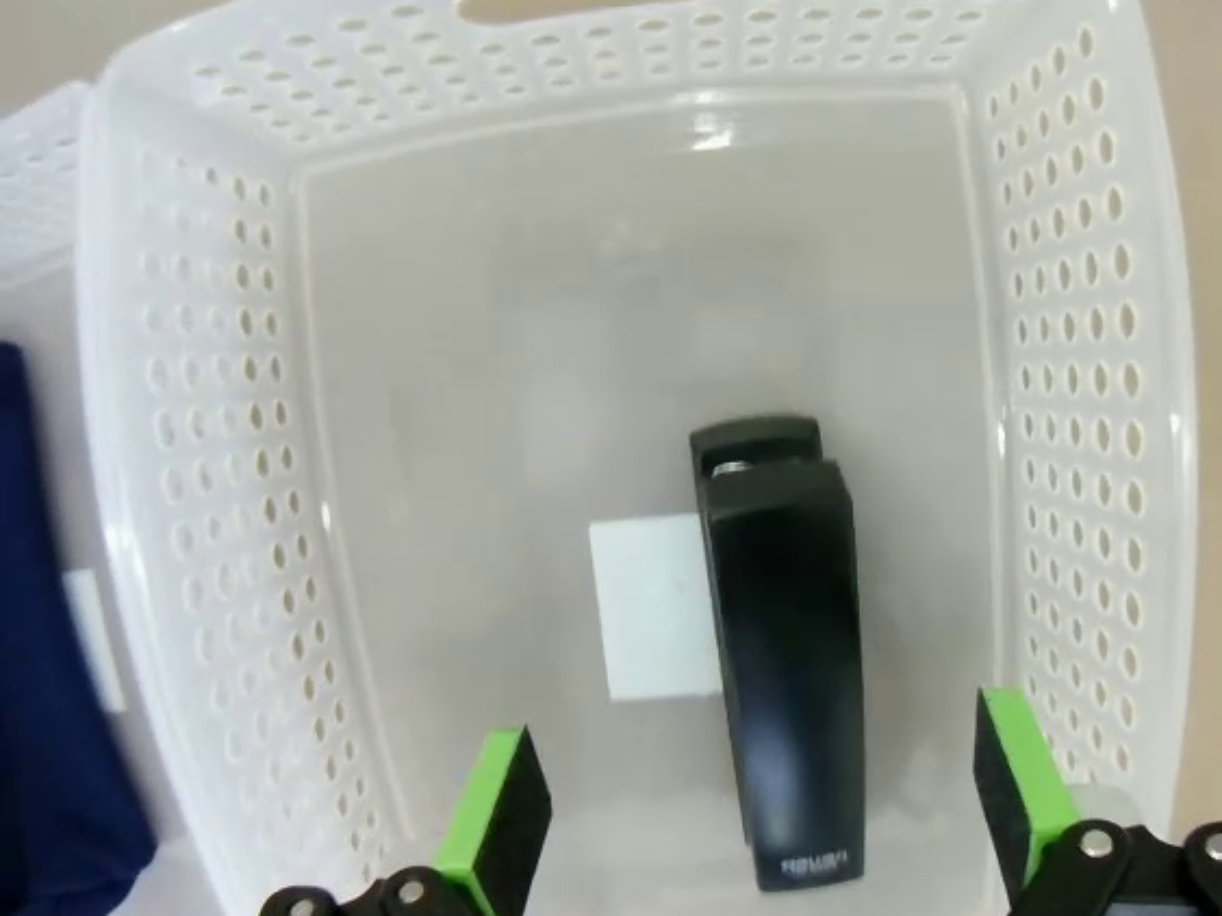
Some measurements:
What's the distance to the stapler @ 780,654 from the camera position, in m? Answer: 0.154m.
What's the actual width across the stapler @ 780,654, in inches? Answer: 1.1in.
